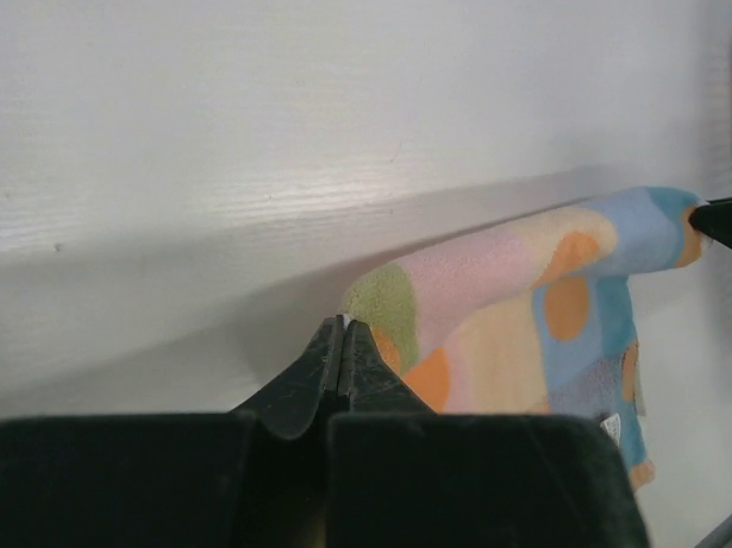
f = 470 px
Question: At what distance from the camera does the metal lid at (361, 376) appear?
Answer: There isn't a metal lid in this view.

